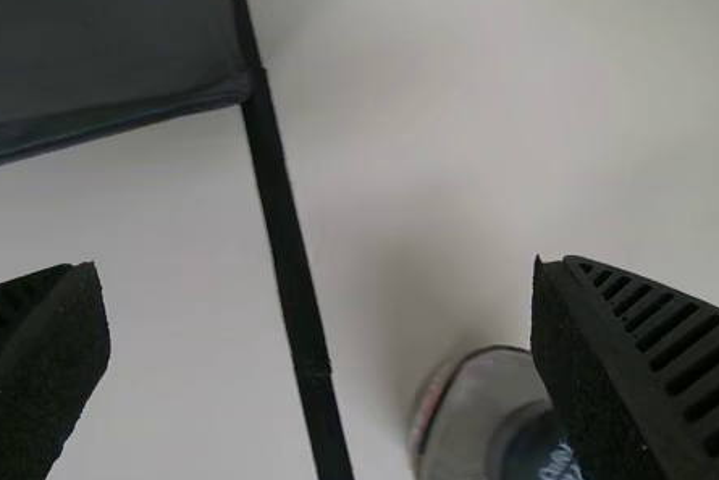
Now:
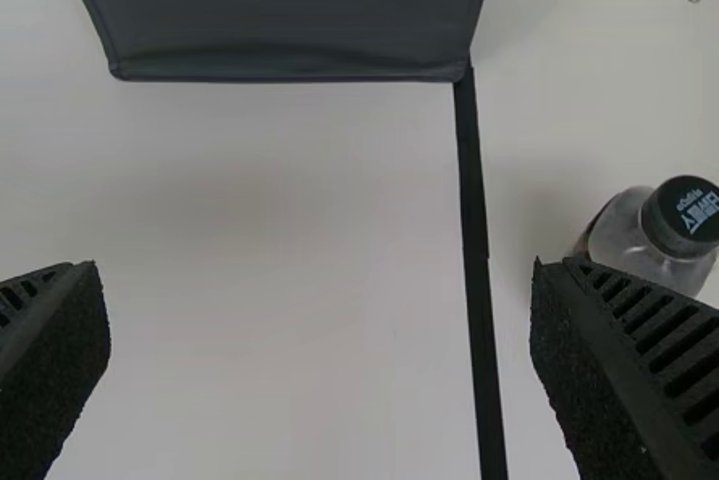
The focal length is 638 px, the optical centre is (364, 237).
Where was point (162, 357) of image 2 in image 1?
out of view
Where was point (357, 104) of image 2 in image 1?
[108, 171]
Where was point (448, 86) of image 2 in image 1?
[234, 110]
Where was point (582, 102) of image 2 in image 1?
[430, 85]
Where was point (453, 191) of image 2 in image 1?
[266, 278]
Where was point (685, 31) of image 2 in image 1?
out of view
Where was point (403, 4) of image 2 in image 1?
[91, 47]
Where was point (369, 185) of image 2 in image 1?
[147, 298]
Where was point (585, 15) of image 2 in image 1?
out of view
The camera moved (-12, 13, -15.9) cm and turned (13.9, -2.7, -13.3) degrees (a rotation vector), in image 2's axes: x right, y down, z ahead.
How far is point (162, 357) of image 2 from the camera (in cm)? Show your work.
Same point in image 1: out of view, so can't triangulate
Depth ≈ 43.2 cm
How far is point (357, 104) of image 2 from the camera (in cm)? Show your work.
Same point in image 1: (108, 171)
Lens distortion: small
Corrected for the turn = (108, 171) rotated by (-13.9, 2.7, 13.3) degrees = (147, 272)
Disparity in x = 147 - 357 = -210 px
Pixels from centre = 147 - 364 = -217 px
Depth = (focal length · move right - pixels from centre · move ahead) / disparity = (638 · (-12) - (-217) · (-15.9)) / (-210) = (-7656 - 3450.3) / (-210) = -11106.3 / (-210) = 52.9 cm
